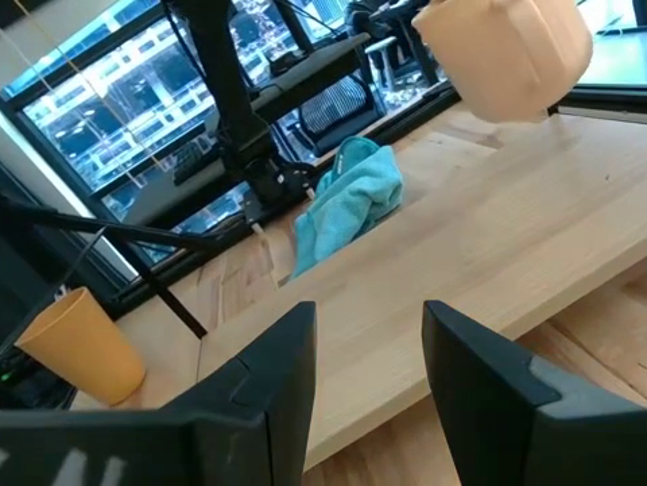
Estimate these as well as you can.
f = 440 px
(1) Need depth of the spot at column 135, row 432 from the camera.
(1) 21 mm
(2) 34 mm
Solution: (2)
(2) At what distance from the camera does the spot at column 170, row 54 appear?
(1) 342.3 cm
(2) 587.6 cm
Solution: (1)
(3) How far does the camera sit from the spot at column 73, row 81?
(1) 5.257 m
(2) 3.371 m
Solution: (2)
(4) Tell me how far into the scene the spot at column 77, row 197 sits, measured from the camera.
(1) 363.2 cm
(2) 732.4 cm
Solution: (1)
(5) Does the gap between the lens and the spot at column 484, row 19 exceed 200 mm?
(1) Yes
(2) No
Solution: (1)
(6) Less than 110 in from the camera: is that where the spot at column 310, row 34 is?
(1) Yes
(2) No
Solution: (1)
